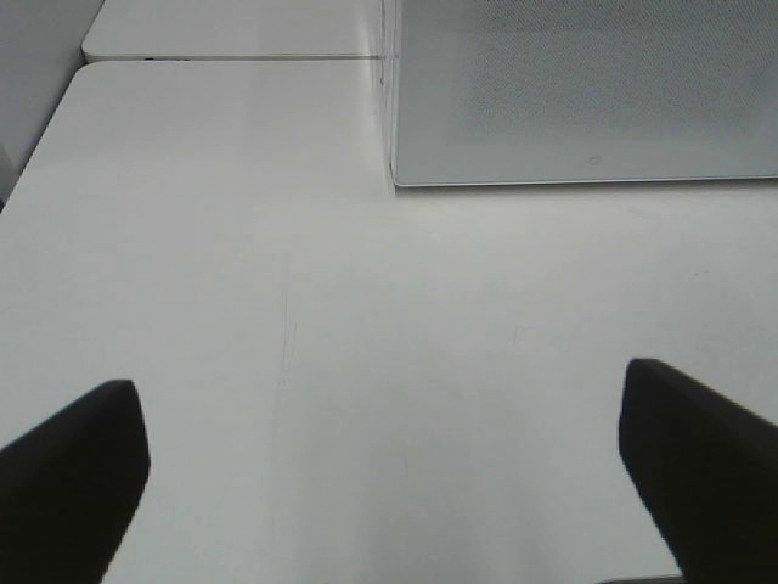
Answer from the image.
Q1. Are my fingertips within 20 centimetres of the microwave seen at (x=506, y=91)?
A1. Nope

